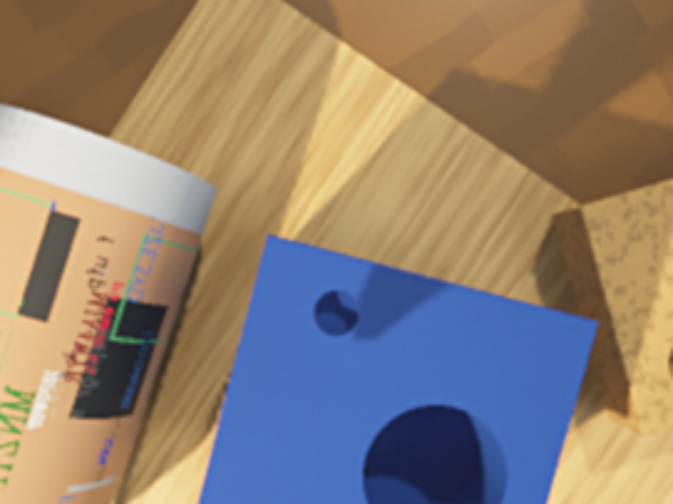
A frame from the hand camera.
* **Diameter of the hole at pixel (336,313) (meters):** 0.01
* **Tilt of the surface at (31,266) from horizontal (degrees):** 7
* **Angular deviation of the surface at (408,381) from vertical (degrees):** 90
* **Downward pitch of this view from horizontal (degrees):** 87
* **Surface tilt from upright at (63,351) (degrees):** 61
